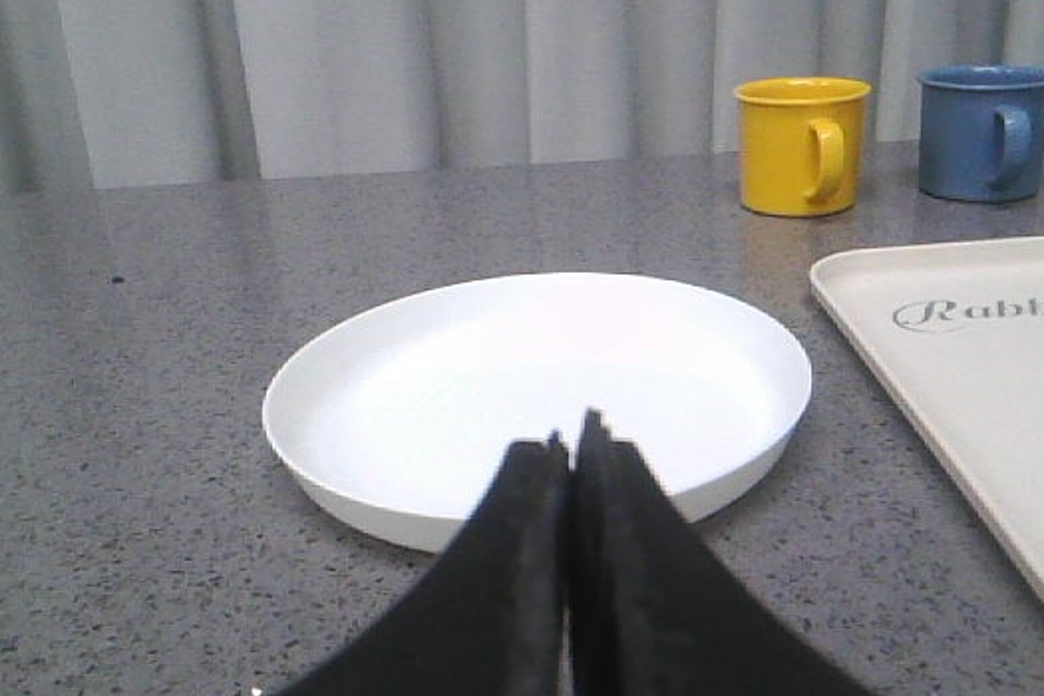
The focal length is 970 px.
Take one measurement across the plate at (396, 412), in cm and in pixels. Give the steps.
Physical size ≈ 17.7 cm
Edges: (267, 437), (810, 373)
Apparent size = sqrt((810 - 267)^2 + (437 - 373)^2) = 547 px
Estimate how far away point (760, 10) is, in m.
0.69
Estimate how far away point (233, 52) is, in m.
0.70
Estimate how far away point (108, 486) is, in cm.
32.1
